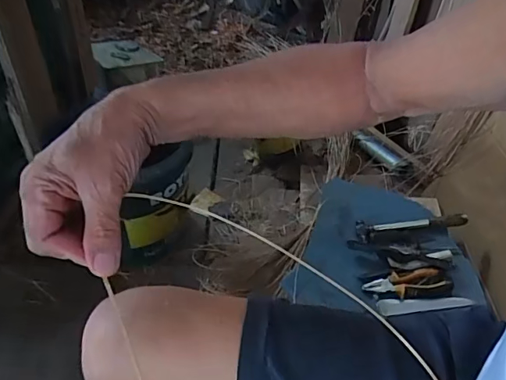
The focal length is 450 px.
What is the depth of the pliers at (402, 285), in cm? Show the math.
Edge pixels: (362, 289), (451, 281)
Physical size parallel to the image plane ≈ 16.6 cm
Apparent size = sqrt((451 - 362)^2 + (289 - 281)^2) = 89 px
Distance = focal length * physical size / apparent size = 450 * 16.6 / 89 = 83.9 cm
